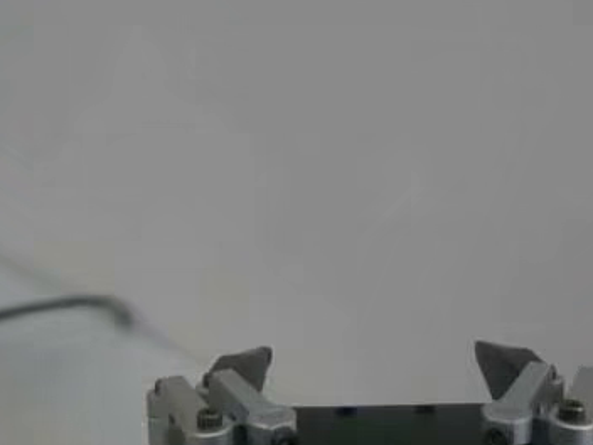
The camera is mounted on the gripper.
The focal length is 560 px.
Q1. Given 100 cm, is pixel x=201, y=287 nearer the camera than that? Write 1 for yes and 0 for no.
A1. 1

Q2. Give me the depth of pixel x=54, y=363.
A2. 46.5 cm.

Q3. Need depth of pixel x=469, y=137 from the camera.
A3. 35.3 cm.

Q4. 30 cm: is pixel x=71, y=86 farther than that from the camera? Write 1 for yes and 0 for no.
A4. 1

Q5. What's nearer the camera in this picture, pixel x=524, y=273 or pixel x=265, y=412?
A5. Pixel x=265, y=412.

Q6. I'd like to know the distance between pixel x=302, y=76 and pixel x=265, y=412.
A6. 28.3 cm.

